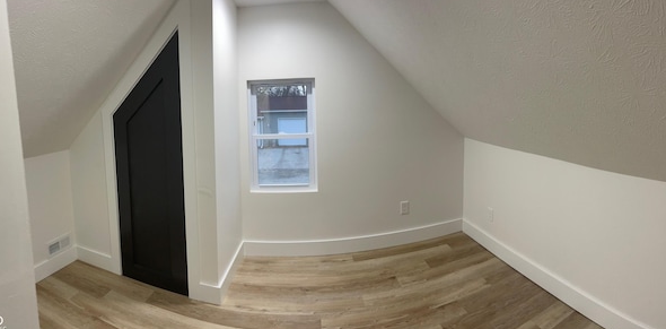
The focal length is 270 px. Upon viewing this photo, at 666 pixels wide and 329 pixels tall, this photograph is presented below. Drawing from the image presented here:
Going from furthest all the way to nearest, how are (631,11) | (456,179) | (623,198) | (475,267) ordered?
(456,179) → (475,267) → (623,198) → (631,11)

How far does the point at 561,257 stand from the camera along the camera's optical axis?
6.39 ft

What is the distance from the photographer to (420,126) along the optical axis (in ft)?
8.90

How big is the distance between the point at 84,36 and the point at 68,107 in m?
0.65

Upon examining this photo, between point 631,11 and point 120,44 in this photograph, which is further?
point 120,44

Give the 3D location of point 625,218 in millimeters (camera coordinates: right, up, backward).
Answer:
(1713, -316, -1599)

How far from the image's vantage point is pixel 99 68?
176cm

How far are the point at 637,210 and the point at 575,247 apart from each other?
446 millimetres

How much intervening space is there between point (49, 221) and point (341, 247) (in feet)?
7.86

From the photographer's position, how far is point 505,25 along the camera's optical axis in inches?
46.8

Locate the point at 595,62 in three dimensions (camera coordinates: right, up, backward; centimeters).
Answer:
(98, 38, -100)

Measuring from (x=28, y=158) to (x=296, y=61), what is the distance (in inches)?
84.7

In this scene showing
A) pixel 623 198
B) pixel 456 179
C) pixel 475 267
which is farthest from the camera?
pixel 456 179

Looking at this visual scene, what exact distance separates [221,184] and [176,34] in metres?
1.08

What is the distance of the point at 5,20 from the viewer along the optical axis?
0.53 metres

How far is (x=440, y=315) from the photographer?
5.93ft

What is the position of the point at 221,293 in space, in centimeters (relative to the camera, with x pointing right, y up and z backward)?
(-79, -91, -195)

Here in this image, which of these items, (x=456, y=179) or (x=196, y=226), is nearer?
(x=196, y=226)

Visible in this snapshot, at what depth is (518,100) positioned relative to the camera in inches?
60.9

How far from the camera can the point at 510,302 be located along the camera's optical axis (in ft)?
6.26

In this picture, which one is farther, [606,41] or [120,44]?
[120,44]

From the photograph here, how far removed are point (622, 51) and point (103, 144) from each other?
3015 mm

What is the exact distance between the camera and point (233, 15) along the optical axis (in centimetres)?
229
